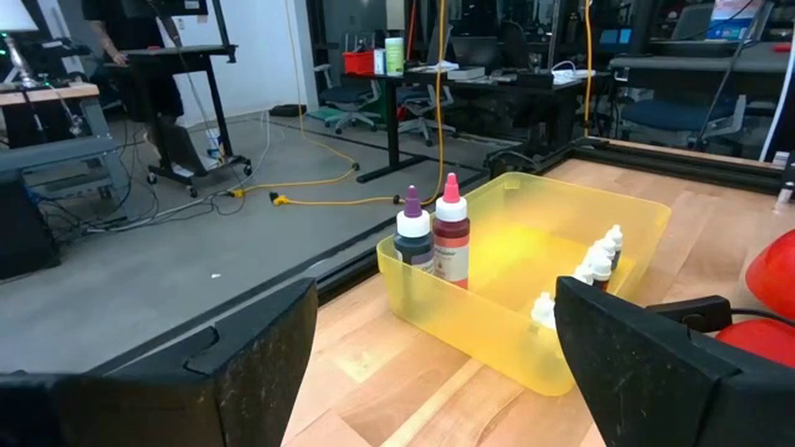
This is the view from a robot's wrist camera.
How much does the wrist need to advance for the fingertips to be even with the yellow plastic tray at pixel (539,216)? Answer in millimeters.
381 mm.
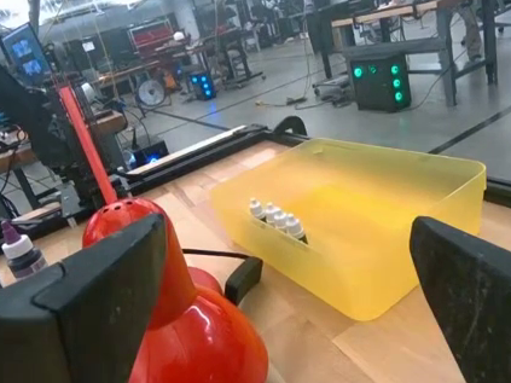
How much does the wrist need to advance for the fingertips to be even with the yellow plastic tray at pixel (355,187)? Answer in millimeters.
380 mm.
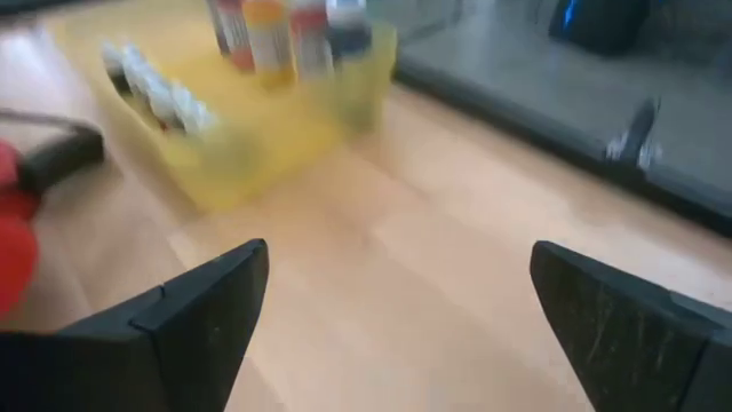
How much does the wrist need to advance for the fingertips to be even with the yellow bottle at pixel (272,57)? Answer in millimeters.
258 mm.
